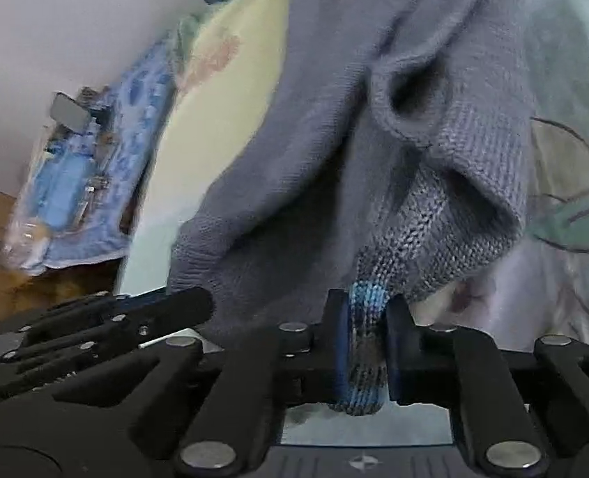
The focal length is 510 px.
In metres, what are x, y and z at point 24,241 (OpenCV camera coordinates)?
(-0.575, 0.019, 0.997)

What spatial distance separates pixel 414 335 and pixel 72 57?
3.890 feet

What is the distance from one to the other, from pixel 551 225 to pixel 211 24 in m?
0.54

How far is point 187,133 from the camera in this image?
0.51 m

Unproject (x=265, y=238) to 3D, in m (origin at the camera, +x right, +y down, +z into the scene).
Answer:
(-0.016, 0.000, 0.275)

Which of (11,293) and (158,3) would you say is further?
(11,293)

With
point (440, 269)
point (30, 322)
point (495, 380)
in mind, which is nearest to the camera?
point (495, 380)

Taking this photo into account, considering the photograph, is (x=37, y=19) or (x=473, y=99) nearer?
(x=473, y=99)

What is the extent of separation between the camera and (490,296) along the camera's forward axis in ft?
0.63

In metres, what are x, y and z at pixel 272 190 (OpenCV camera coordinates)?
(-0.011, -0.025, 0.265)

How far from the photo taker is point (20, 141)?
1.41 metres

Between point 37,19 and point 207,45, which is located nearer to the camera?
point 207,45

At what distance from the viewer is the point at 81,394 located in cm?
7.6

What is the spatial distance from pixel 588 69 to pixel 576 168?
0.169 feet

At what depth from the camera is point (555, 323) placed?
0.565 feet

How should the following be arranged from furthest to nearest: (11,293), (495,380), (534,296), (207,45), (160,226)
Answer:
(11,293) → (207,45) → (160,226) → (534,296) → (495,380)

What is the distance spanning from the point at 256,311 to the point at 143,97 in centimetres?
59.7

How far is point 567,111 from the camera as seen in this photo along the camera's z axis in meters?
0.20

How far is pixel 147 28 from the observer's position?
970mm

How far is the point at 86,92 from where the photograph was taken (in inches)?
44.24

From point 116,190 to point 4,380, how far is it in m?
0.52

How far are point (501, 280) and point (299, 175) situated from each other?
0.379 ft

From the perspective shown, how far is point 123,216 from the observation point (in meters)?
0.68
